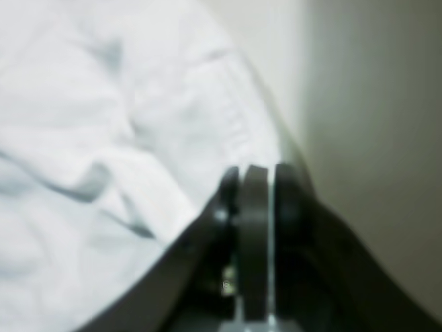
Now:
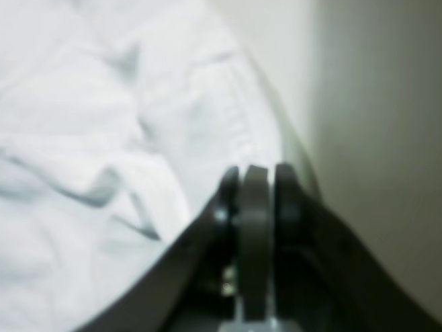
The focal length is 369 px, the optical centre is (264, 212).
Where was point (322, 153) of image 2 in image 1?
[314, 149]
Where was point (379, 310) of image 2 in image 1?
on the gripper
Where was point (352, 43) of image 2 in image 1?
[344, 39]
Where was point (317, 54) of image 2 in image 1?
[309, 50]
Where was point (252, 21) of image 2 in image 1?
[243, 17]
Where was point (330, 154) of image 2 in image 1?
[323, 151]
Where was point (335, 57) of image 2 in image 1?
[327, 54]
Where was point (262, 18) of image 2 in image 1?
[254, 15]
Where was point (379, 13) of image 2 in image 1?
[371, 9]
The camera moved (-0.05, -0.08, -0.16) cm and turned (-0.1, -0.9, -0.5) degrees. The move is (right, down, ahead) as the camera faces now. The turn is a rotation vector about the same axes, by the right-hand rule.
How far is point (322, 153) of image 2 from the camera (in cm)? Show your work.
Match in image 1: (314, 149)
Lens distortion: small
With the camera's turn undone = (314, 149) rotated by (0.1, 0.9, 0.5) degrees = (320, 149)
Disparity in y = 149 - 153 = -4 px, too small to triangulate
Depth by eye ≈ 14.3 cm
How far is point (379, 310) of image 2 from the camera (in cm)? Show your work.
Match in image 1: it moves with the camera, so can't triangulate
Depth by eye ≈ 6.5 cm
